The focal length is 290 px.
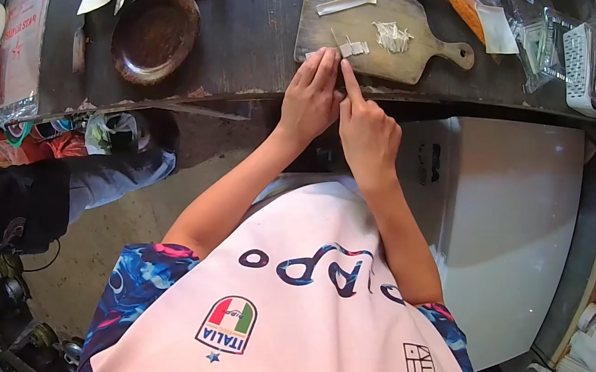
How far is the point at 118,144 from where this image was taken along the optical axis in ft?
3.60

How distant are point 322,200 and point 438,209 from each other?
0.40m

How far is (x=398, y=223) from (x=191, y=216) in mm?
296

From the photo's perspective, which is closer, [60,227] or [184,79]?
[184,79]

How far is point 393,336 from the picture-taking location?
234 millimetres

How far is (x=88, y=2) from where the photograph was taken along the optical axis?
379 millimetres

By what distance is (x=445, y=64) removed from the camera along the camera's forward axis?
1.383ft

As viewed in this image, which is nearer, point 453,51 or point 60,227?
point 453,51

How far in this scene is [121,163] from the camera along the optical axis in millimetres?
1042

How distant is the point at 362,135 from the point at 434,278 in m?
0.24

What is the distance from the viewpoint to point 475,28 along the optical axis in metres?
0.39

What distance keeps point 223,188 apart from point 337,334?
10.91 inches

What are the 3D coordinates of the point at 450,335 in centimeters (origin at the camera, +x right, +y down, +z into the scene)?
(20.7, 20.3, 30.4)

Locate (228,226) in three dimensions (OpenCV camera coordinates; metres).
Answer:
(-0.103, 0.060, 0.411)

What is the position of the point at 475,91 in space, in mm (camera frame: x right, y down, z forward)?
(335, -166, 432)

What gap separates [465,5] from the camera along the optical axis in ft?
1.23

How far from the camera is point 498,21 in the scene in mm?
386

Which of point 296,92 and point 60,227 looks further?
point 60,227

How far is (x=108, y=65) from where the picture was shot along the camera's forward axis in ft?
1.38

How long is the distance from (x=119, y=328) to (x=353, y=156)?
13.55 inches

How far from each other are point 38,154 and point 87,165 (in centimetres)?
92.0
